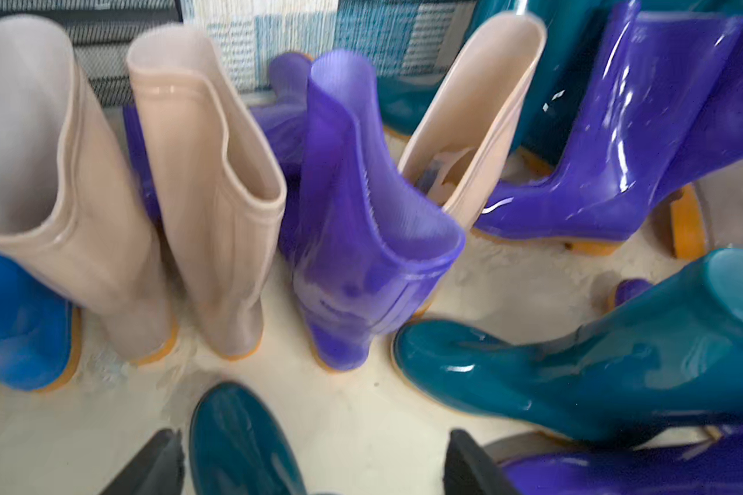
As seen from the camera, a string stretched from the dark teal boot near (247, 470) to the gripper would run in which direction, left or right?
Right.
If the robot finishes with the dark teal boot near (247, 470) and moves on to the low purple boot near (714, 488), is its sideways motion in the image to the right or left?
Right.
Would the low purple boot near (714, 488) be in the half of this photo touching the neighbouring image if the neighbour went on the left?
No.
Using screen coordinates where y increases downward, is the dy needed to move a cursor from the slim purple boot near (356, 216) to the low purple boot near (714, 488) negative or positive?
Positive.
